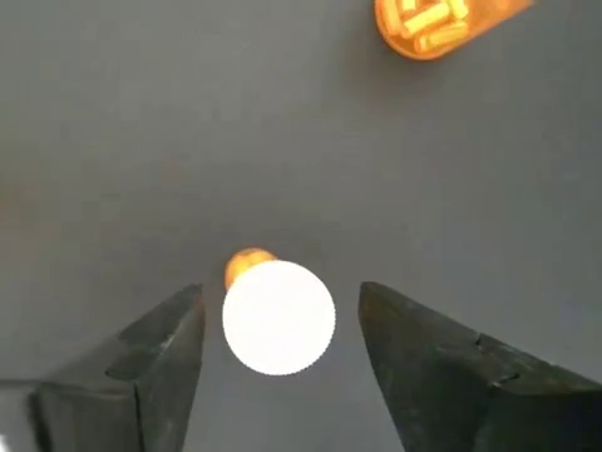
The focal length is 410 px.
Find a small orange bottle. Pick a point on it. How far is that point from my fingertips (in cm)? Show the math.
Where the fingertips would meet: pixel (282, 297), depth: about 10.9 cm
Small orange bottle: pixel (279, 330), depth: about 9.2 cm
Ahead = object depth - fingertip depth = 9.2 - 10.9 = -1.7 cm
Right of the fingertips: about -0.2 cm
Down from the fingertips: about 0.5 cm
Straight-line distance = sqrt(ahead^2 + right^2 + down^2) = sqrt((-1.7)^2 + (-0.2)^2 + 0.5^2) = 1.8 cm
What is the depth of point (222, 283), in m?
0.154
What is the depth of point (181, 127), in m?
0.150
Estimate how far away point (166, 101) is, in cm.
15.0
